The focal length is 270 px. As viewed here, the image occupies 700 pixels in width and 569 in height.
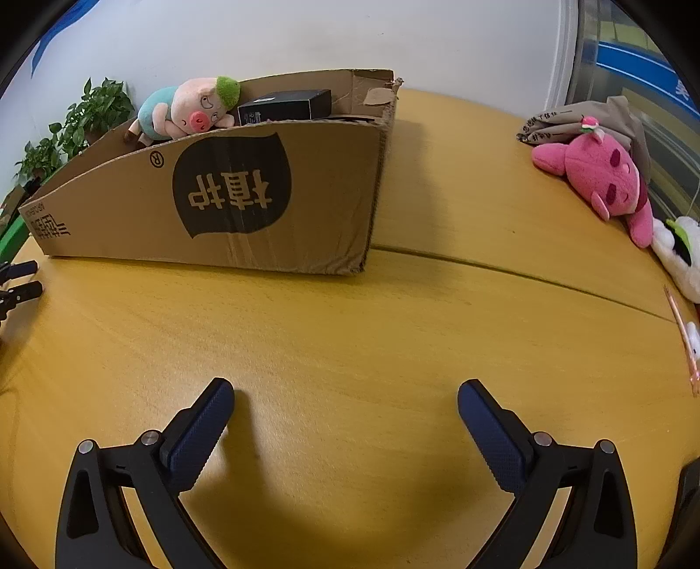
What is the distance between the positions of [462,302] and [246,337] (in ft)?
0.36

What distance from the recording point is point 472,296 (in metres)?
0.13

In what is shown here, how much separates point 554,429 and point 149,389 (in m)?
0.20

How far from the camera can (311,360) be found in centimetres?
11.4

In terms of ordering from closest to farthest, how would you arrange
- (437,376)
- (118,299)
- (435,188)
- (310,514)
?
1. (310,514)
2. (437,376)
3. (118,299)
4. (435,188)

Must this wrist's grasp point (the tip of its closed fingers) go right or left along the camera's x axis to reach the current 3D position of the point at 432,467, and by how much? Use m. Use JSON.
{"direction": "right", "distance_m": 0.032}

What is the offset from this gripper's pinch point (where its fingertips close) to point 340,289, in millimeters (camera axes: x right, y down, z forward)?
(-4, -43, 8)

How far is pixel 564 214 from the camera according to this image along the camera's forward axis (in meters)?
0.20

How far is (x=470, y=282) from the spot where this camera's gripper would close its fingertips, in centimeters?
8.4

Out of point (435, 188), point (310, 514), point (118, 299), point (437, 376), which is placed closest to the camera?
point (310, 514)

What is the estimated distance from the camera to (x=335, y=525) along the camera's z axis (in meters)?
0.07

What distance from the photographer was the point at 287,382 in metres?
0.11

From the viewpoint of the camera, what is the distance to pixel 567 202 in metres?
0.21

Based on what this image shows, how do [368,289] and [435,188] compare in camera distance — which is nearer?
[368,289]

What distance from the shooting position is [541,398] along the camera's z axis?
0.10 metres

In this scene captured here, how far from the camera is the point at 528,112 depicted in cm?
52.8

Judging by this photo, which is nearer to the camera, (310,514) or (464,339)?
(310,514)

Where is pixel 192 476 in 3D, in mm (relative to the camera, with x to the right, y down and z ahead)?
(-48, 55, 60)

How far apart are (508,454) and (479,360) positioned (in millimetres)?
55

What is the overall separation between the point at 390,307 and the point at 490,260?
0.256ft

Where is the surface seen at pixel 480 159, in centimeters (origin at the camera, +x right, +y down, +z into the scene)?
(15.6, -16.5, 25.3)

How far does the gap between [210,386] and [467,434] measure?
0.10 metres

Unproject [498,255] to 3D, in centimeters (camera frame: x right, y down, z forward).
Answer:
(9.9, -3.0, 15.4)

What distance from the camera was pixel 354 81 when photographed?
273 mm

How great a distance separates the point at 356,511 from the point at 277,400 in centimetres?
5.5

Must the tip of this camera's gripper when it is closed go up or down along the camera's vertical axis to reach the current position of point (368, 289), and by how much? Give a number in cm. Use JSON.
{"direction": "up", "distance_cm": 4.3}

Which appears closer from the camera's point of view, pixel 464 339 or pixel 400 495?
pixel 400 495
